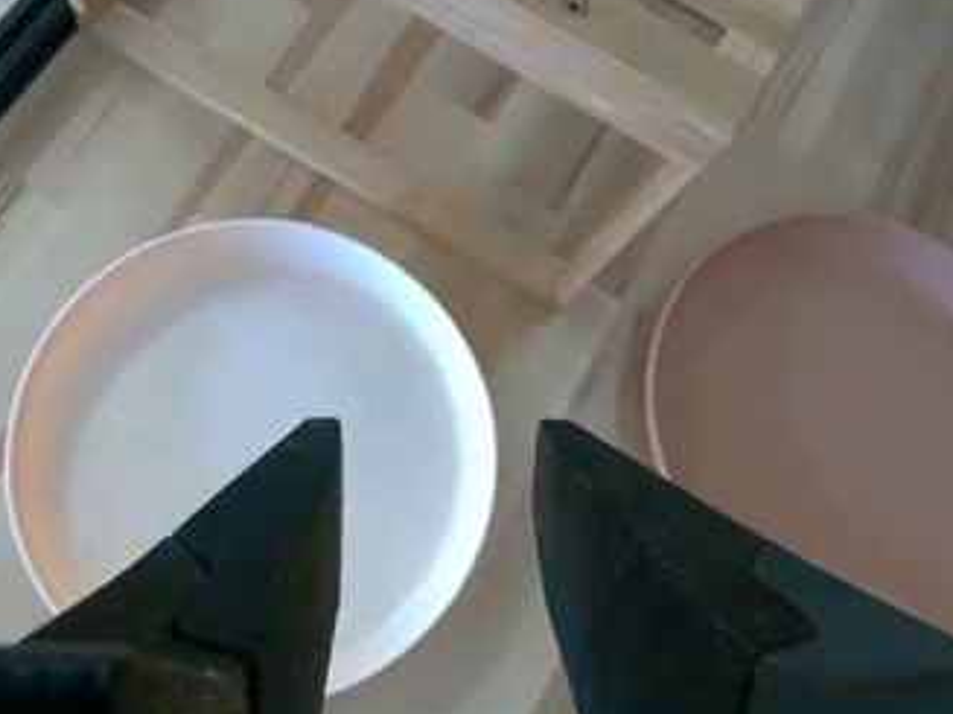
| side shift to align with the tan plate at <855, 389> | 204mm right. |
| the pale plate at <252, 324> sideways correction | 58mm left. |
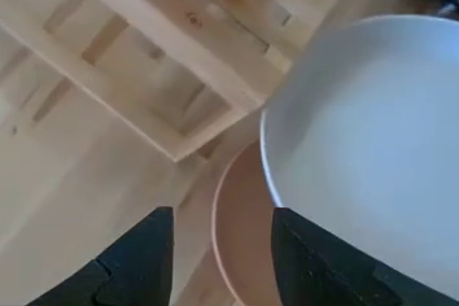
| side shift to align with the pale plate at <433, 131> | 179mm right. |
